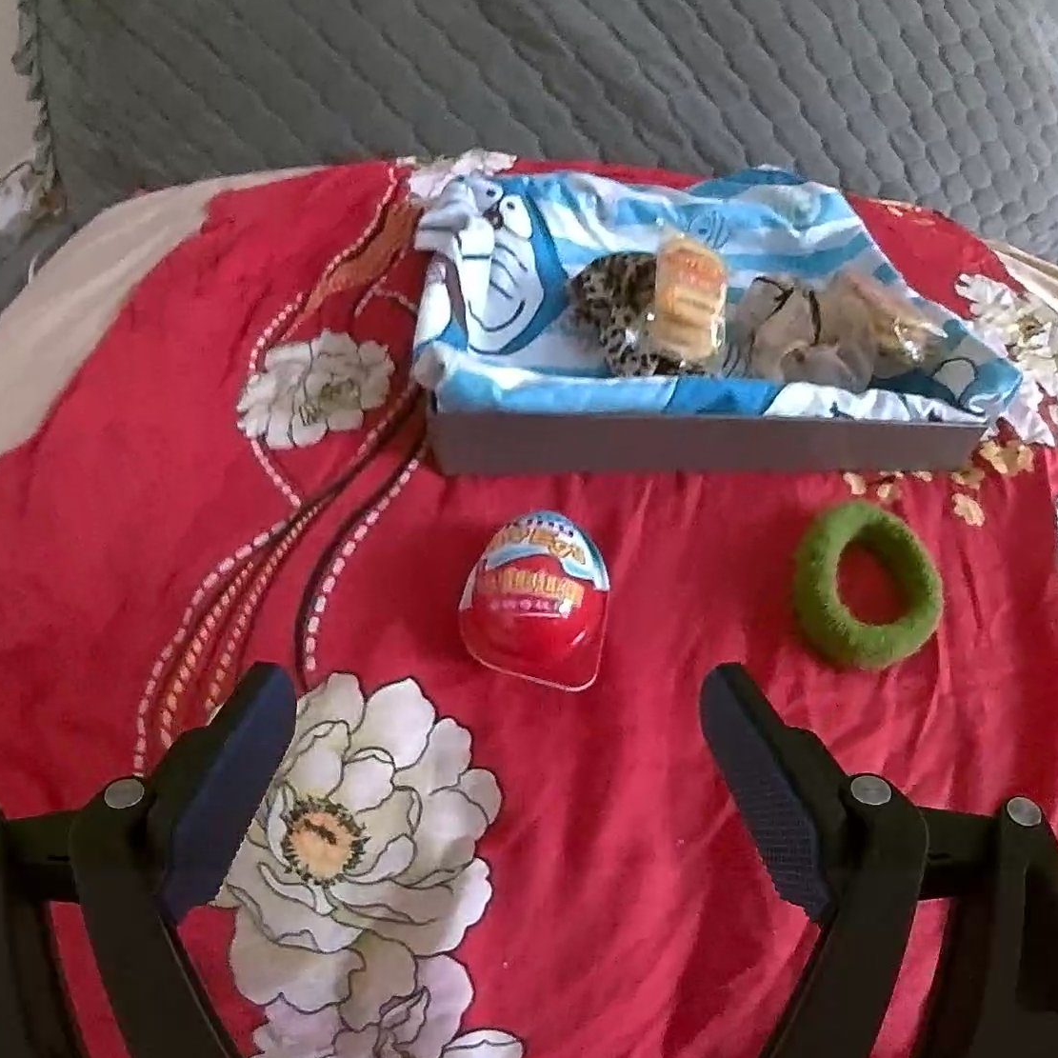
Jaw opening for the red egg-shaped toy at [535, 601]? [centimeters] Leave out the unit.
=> 5.1
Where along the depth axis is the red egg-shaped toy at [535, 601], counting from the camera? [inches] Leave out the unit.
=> 7.6
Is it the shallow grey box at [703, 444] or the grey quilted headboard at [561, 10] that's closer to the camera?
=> shallow grey box
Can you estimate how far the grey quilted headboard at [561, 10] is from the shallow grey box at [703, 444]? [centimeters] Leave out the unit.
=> 50.4
